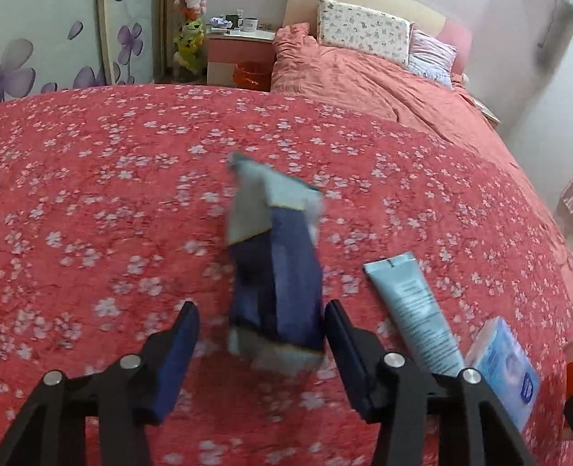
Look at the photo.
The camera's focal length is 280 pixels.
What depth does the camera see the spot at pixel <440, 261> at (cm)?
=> about 17.9 cm
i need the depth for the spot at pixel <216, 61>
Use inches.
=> about 58.2 in
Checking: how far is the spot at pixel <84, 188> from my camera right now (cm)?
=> about 15.2 cm
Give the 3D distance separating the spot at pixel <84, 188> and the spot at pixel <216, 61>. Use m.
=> about 1.719 m
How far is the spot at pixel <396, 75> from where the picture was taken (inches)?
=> about 52.9 in
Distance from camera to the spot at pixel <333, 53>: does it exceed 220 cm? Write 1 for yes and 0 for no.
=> 0
